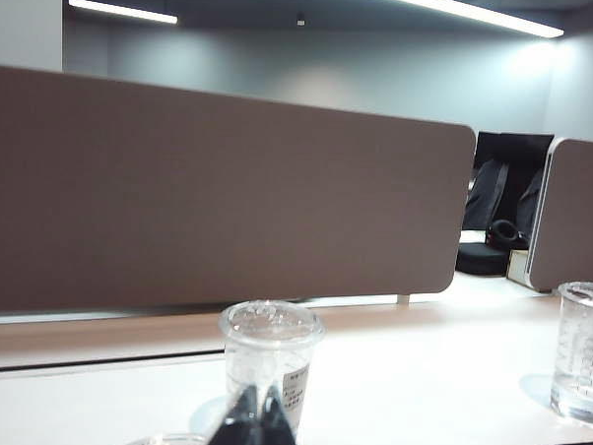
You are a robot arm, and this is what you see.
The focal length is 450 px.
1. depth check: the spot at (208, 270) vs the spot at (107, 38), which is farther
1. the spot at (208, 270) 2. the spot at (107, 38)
2
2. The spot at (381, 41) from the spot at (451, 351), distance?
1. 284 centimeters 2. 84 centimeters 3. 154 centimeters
1
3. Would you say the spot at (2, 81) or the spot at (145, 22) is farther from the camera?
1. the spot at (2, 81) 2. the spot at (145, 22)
2
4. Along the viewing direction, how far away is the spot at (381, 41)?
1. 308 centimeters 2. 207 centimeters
1
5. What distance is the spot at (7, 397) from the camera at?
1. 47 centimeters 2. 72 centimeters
1
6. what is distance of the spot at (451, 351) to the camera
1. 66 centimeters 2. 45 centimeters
1
